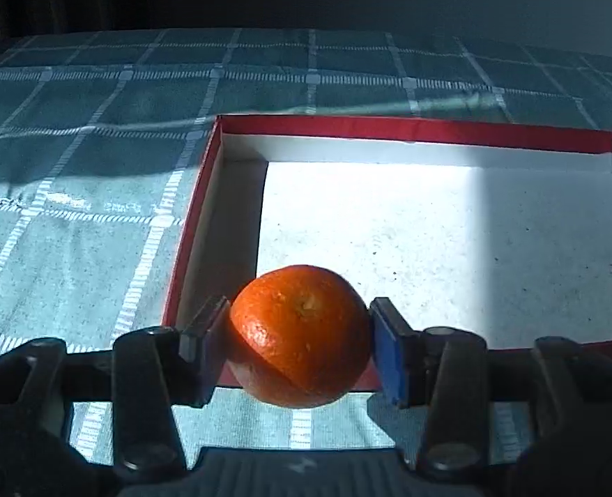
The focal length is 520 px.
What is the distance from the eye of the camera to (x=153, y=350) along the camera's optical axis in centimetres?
9.7

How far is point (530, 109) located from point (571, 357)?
1.368ft

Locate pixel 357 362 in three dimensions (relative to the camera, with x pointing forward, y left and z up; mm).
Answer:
(135, -13, -30)

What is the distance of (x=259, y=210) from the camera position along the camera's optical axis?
0.314 metres

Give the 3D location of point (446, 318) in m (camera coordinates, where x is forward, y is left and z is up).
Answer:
(0.259, -0.071, -0.037)

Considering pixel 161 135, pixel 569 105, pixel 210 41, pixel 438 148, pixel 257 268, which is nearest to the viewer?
pixel 257 268

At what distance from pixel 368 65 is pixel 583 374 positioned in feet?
1.539

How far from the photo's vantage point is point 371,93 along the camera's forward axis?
45.2cm

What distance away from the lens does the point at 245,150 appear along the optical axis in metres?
0.348

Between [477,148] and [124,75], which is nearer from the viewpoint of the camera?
[477,148]

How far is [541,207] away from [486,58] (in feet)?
0.959

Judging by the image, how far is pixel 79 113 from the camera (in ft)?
1.329

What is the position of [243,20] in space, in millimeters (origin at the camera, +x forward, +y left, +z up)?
(1176, 154, 553)

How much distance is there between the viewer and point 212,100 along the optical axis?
1.411ft

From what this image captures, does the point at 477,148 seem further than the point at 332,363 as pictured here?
Yes

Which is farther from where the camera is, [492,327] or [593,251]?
[593,251]

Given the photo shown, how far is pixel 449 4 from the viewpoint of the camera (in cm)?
103.4

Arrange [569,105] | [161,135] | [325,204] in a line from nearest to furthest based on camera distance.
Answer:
[325,204]
[161,135]
[569,105]

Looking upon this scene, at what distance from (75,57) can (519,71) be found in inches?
19.57

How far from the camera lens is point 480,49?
1.859 feet

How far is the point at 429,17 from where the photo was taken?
1.065m

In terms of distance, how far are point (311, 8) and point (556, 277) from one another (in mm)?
1028

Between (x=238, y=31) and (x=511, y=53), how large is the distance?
0.333 meters
